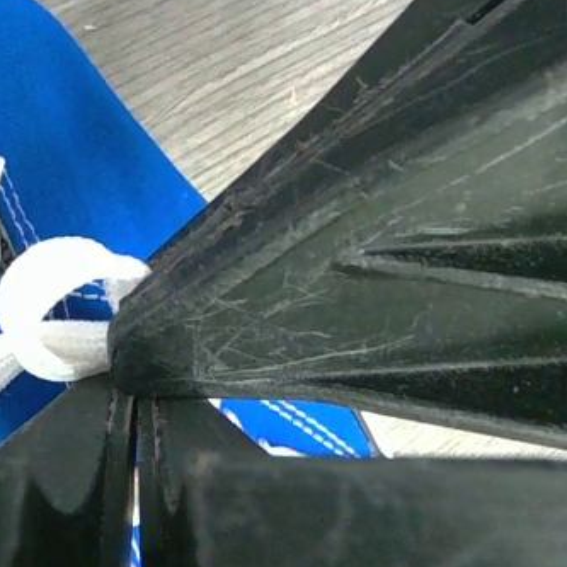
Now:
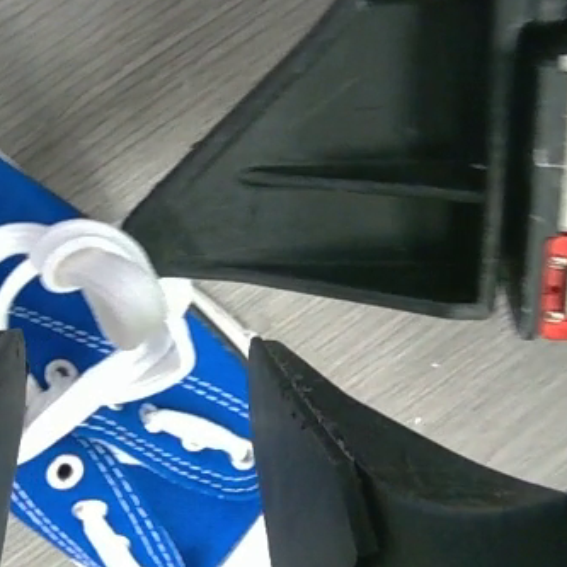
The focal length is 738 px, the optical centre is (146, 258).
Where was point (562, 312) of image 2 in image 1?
moved
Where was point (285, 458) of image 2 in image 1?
on the gripper
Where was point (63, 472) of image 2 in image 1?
hidden
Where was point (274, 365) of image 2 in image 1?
on the gripper
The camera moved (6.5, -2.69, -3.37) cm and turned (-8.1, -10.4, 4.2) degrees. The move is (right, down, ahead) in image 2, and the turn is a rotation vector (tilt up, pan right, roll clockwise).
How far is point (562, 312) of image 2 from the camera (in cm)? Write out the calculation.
In image 1: it moved, so can't triangulate
Depth by eye: about 12.3 cm
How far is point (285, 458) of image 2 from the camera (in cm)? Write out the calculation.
In image 1: it moves with the camera, so can't triangulate
Depth by eye: about 10.7 cm
